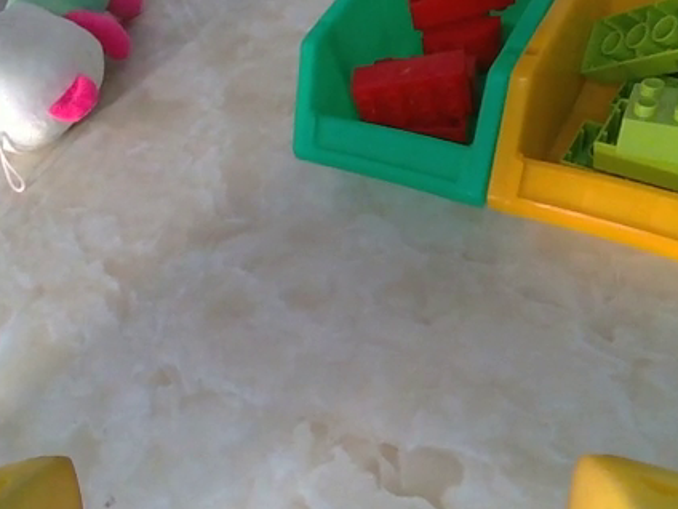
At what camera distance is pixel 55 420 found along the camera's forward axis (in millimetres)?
346

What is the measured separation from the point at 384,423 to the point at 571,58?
0.213 m

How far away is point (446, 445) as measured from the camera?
289mm

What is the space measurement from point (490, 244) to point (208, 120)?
229 mm

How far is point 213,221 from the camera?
40.0 cm

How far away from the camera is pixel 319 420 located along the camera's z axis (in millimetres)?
310

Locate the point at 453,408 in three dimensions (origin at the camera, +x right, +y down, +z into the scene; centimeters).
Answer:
(5.4, 7.3, 29.8)

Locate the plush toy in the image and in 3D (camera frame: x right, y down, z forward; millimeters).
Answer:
(18, 60), at (-225, -136, 431)

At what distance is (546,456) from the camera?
277mm

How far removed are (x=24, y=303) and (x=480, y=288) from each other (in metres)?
0.286

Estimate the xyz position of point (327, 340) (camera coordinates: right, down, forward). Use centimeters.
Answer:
(-0.7, 4.5, 33.4)

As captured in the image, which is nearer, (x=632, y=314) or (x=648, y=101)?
(x=648, y=101)

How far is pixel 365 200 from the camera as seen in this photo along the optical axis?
380 mm

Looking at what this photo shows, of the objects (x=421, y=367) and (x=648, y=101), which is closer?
(x=648, y=101)

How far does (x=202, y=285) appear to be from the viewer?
37.4 centimetres

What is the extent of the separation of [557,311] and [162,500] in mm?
215

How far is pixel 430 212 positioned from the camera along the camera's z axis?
364mm

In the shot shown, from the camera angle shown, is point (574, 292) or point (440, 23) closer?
point (574, 292)
